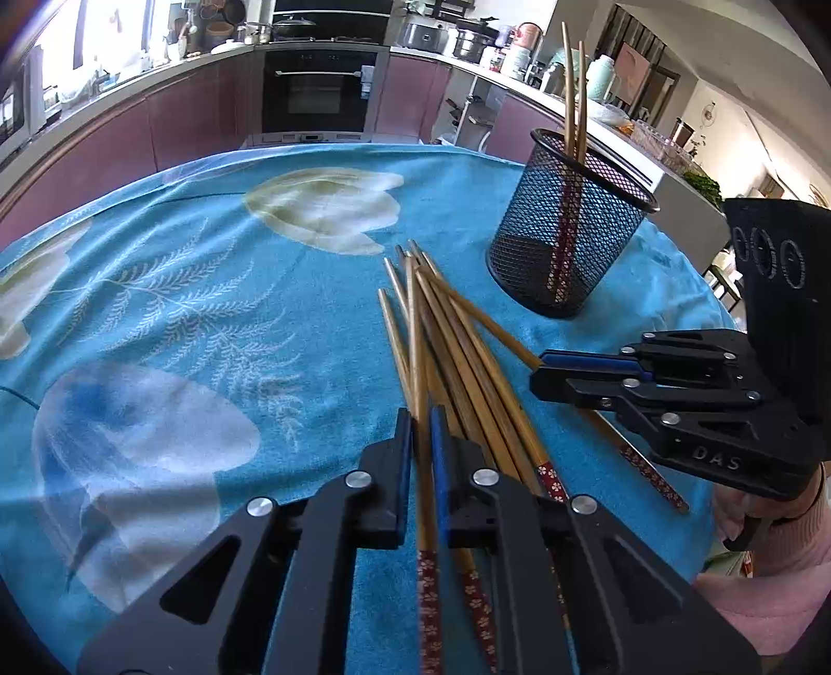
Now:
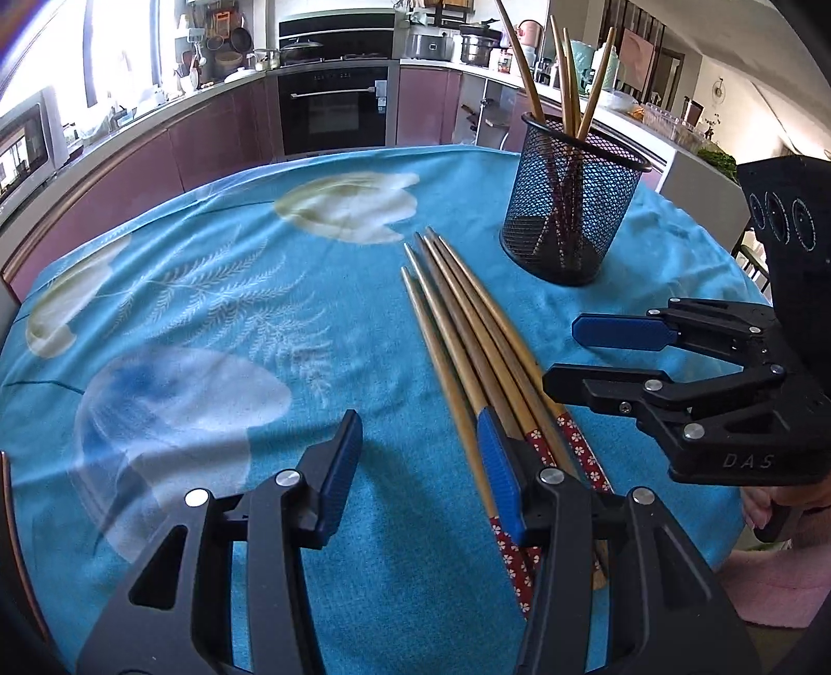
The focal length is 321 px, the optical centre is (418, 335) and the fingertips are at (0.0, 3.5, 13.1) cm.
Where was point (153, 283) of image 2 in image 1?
[110, 282]
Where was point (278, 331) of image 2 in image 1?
[244, 355]
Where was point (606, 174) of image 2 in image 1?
[611, 207]
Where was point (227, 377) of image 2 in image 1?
[189, 409]
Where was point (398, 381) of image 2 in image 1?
[375, 424]
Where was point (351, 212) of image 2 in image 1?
[328, 214]
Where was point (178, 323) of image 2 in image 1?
[135, 336]
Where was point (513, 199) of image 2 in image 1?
[505, 217]
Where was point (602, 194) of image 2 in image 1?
[604, 227]
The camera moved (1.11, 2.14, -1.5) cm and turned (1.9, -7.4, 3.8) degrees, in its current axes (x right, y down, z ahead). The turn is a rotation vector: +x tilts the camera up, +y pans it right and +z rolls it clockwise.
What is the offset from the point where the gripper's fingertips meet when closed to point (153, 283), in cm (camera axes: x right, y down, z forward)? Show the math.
Same point in image 1: (110, 282)
Lens distortion: too large to triangulate
Depth ≈ 17.1 cm
Right of the camera ≈ -19.3 cm
Down from the camera ≈ -3.8 cm
From the fingertips = (right, down, depth) - fingertips = (-19.3, -3.8, 17.1) - (0.0, 3.5, 13.1) = (-19.3, -7.3, 4.0) cm
Between the fingers? no
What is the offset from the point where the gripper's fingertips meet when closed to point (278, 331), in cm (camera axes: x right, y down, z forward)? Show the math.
Same point in image 1: (244, 355)
Lens distortion: too large to triangulate
Depth ≈ 15.8 cm
Right of the camera ≈ -7.4 cm
Down from the camera ≈ -0.2 cm
From the fingertips = (right, down, depth) - fingertips = (-7.4, -0.2, 15.8) - (0.0, 3.5, 13.1) = (-7.4, -3.7, 2.7) cm
Between the fingers? no
